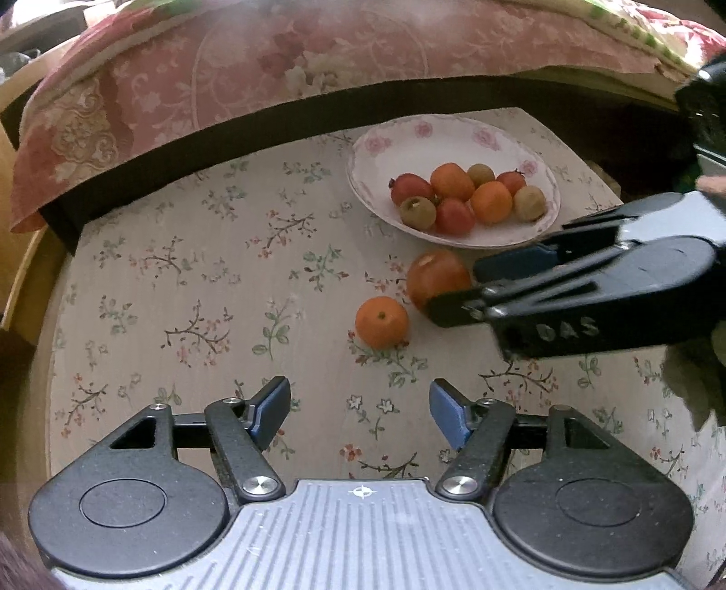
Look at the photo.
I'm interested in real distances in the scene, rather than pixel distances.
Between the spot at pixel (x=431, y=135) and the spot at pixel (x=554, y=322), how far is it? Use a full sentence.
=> A straight line from the spot at pixel (x=554, y=322) to the spot at pixel (x=431, y=135) would be 27.5 centimetres long.
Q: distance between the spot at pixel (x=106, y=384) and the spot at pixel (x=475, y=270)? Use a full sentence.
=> The actual distance between the spot at pixel (x=106, y=384) and the spot at pixel (x=475, y=270) is close to 27.3 centimetres.
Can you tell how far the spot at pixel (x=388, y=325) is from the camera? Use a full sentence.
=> The estimated depth of the spot at pixel (x=388, y=325) from the camera is 19.9 centimetres.
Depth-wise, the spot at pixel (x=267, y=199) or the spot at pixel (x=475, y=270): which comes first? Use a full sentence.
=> Between the spot at pixel (x=267, y=199) and the spot at pixel (x=475, y=270), the one that comes first in depth is the spot at pixel (x=475, y=270).
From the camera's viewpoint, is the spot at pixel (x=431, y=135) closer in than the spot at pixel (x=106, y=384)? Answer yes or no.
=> No
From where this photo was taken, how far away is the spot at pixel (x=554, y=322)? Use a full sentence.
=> In this image, the depth of the spot at pixel (x=554, y=322) is roughly 10.1 centimetres.
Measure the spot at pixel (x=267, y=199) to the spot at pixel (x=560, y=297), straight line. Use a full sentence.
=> The vector from the spot at pixel (x=267, y=199) to the spot at pixel (x=560, y=297) has a length of 26.0 centimetres.
